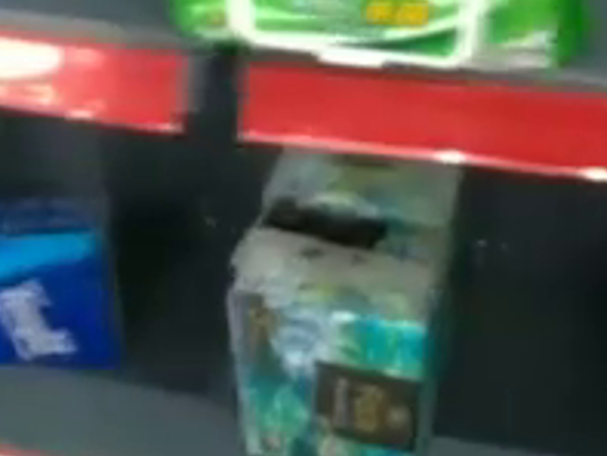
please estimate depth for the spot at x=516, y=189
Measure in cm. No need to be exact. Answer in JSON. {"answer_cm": 89}
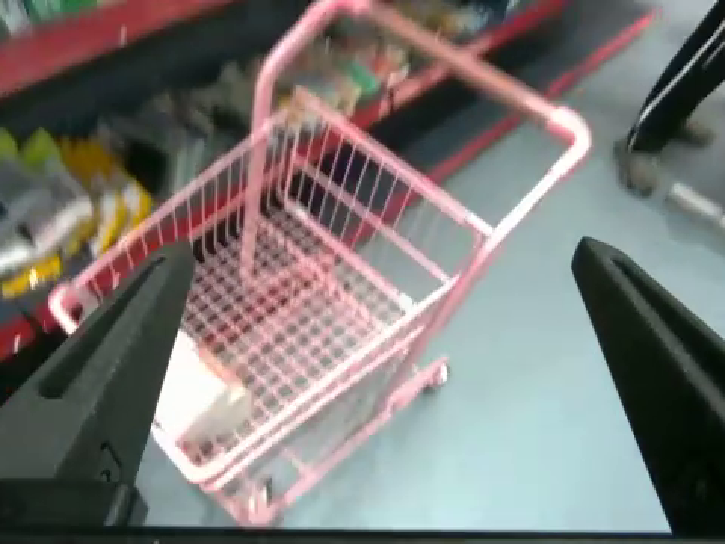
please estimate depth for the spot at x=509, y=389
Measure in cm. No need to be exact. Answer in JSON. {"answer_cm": 135}
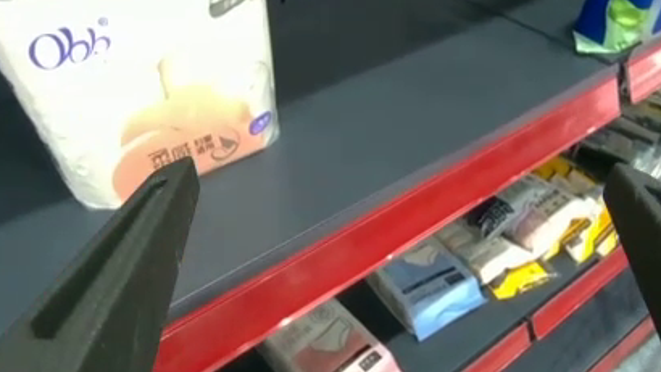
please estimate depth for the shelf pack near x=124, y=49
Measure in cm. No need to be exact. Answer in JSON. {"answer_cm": 32}
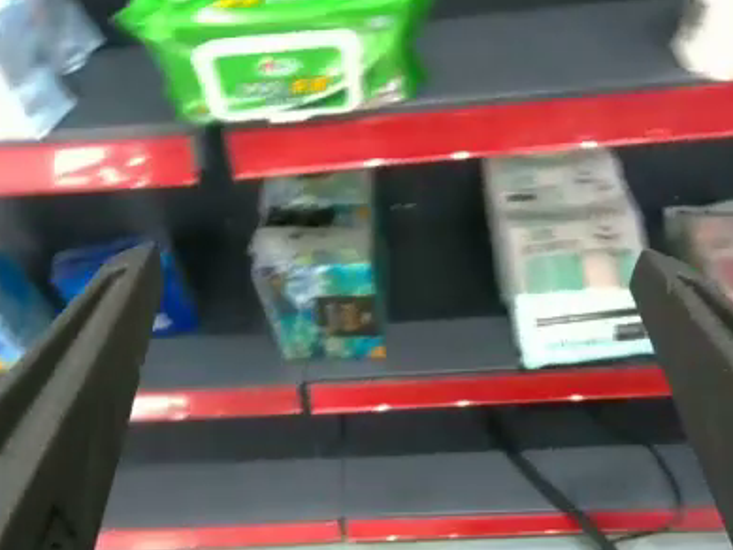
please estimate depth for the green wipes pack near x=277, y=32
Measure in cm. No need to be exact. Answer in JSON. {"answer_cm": 44}
